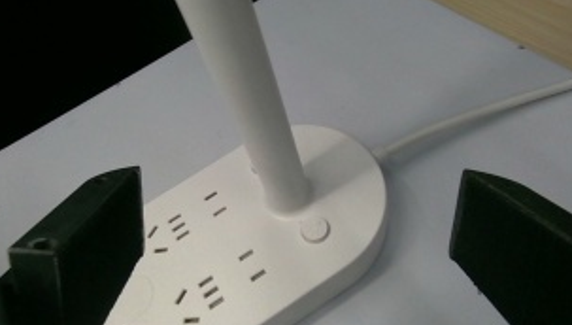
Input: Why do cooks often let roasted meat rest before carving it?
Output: Resting helps the meat hold on to its juices so that less runs out when it is cut.
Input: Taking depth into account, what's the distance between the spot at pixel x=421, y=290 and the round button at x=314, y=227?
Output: 64 millimetres.
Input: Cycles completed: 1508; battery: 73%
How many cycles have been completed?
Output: 1508 cycles
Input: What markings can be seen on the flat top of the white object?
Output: It has groups of small dark slots, some straight and some slanted, like power sockets.
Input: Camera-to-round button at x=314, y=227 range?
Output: 212 millimetres.
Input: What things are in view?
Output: There are two dark gripper jaws, a white socket base with a button and an upright post, a white cable, a pale surface and a bit of wood-coloured surface.
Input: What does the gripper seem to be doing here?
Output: It seems to be reaching towards the white device with its jaws open, perhaps to press its button or take hold of it.
